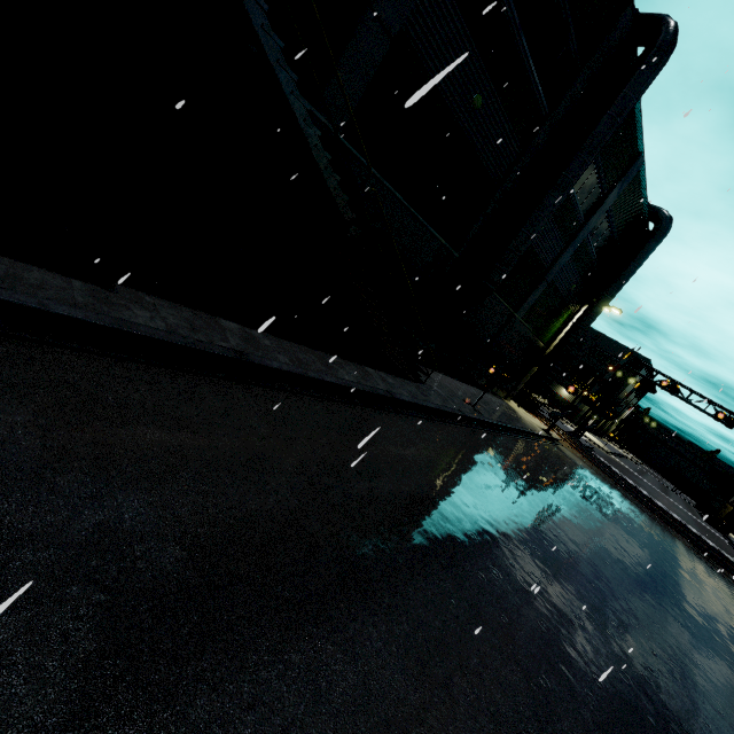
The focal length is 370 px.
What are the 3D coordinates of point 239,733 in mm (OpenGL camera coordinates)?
(-881, -2523, -2527)

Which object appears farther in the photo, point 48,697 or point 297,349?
point 297,349

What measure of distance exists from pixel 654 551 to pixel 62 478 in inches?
798

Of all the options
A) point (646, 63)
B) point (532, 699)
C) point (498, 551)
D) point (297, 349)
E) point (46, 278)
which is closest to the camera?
point (532, 699)

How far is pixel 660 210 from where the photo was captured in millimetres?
23891

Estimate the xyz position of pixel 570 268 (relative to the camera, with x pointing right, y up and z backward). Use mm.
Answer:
(12316, 5932, -22203)

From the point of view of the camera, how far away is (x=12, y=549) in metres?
2.64

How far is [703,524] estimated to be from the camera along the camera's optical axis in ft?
147

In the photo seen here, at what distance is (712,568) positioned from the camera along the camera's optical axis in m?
20.7

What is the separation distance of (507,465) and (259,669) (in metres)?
11.7

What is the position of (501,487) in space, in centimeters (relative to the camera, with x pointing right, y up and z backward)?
(384, -345, -1046)

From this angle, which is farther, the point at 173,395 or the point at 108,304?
the point at 108,304

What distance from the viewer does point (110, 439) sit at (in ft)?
13.0

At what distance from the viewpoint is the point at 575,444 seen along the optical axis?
29484mm

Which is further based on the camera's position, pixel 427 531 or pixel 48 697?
pixel 427 531

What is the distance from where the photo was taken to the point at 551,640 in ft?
18.4

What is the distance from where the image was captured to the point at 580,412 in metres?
55.6

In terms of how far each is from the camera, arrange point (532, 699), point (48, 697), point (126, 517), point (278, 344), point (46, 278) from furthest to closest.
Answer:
point (278, 344)
point (46, 278)
point (532, 699)
point (126, 517)
point (48, 697)

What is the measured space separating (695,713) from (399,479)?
6.32 meters

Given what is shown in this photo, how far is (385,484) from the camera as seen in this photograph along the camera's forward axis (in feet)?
21.9

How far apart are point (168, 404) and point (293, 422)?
2158 mm

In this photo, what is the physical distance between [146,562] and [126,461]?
3.86ft

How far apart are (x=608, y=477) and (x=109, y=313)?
30.9 m
